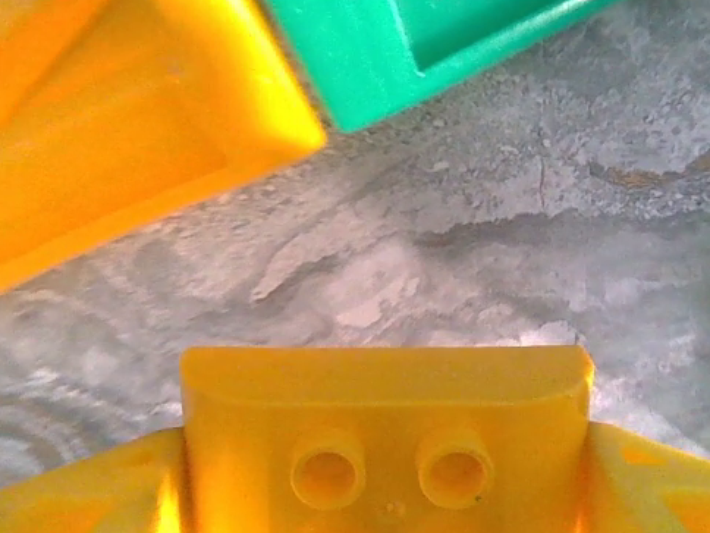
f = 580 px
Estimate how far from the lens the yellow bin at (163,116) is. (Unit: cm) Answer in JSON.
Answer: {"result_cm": 8.4}
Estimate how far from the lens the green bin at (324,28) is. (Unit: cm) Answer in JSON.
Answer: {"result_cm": 7.5}
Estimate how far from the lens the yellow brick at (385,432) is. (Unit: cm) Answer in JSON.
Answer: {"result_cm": 7.7}
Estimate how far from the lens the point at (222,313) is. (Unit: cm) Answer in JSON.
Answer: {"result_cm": 13.6}
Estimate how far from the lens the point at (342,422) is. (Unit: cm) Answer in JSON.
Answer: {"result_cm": 7.7}
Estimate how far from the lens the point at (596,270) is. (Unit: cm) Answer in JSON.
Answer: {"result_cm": 12.8}
